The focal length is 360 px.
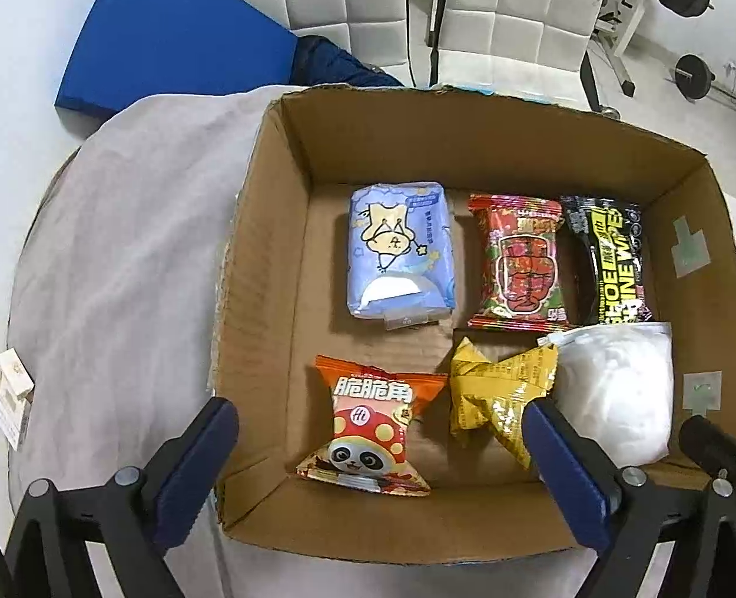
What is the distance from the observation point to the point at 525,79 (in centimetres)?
68.6

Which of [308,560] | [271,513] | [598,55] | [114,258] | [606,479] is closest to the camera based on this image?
[606,479]

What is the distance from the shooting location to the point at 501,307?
230mm

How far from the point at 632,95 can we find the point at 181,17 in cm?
181.3

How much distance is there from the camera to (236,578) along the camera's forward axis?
20.2 cm

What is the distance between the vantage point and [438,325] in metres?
0.25

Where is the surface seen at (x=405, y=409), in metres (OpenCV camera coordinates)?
(0.021, 0.062, 0.195)

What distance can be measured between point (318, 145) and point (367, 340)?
14.1 centimetres

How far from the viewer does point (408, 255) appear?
0.23m

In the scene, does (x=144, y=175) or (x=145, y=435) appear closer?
(x=145, y=435)

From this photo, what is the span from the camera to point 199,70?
0.41 meters

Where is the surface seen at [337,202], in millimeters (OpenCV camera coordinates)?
(-24, -76, 278)

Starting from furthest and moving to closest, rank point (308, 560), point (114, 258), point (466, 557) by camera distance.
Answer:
point (114, 258) → point (308, 560) → point (466, 557)

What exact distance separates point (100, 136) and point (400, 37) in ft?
2.08

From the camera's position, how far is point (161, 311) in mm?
254

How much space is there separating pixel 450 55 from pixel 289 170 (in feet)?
2.40

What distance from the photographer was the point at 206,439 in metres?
0.09

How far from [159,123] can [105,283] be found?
0.549 ft

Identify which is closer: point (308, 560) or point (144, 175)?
point (308, 560)

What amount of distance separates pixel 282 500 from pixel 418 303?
0.15 meters

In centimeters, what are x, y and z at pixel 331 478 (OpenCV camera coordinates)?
(-2.3, 11.1, 20.3)

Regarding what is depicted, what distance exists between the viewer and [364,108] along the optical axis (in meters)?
0.20

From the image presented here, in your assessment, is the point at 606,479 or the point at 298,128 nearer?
the point at 606,479
